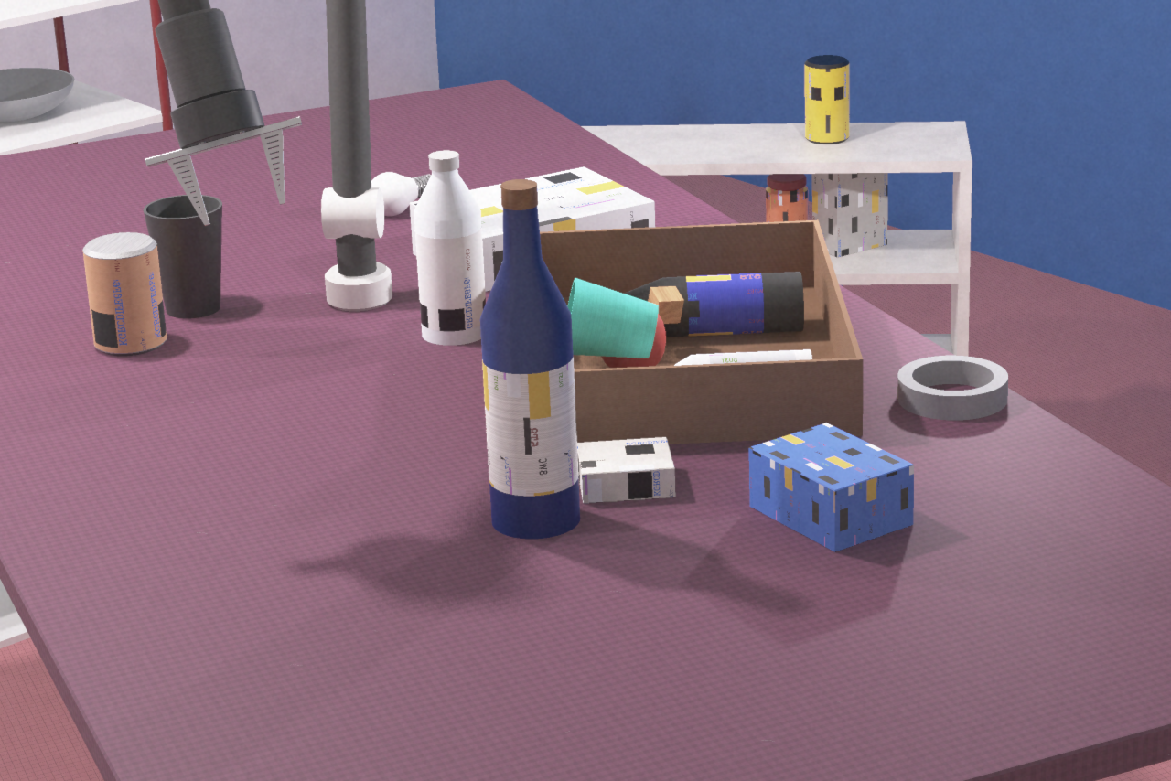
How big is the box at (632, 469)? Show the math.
Real span ~ 8.2 cm
Edge pixels: (578, 473), (673, 467)
Span in pixels = sqrt((673 - 578)**2 + (473 - 467)**2) = 95 px
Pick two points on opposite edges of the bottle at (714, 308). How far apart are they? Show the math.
Real span ~ 5.8 cm
Edge pixels: (713, 276), (715, 334)
Span in pixels = sqrt((715 - 713)**2 + (334 - 276)**2) = 58 px
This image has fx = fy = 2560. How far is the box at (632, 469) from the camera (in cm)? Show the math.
Distance from the camera = focal length * real span / span in pixels = 2560 * 8.2 / 95 = 221.0 cm
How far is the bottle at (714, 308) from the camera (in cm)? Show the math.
Distance from the camera = focal length * real span / span in pixels = 2560 * 5.8 / 58 = 256.0 cm
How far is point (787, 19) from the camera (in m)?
5.75
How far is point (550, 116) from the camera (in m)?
3.35
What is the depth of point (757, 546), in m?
2.13
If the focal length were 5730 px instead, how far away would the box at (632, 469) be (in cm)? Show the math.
Distance from the camera = focal length * real span / span in pixels = 5730 * 8.2 / 95 = 494.6 cm
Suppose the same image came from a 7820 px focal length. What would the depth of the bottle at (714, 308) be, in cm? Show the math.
Distance from the camera = focal length * real span / span in pixels = 7820 * 5.8 / 58 = 782.0 cm
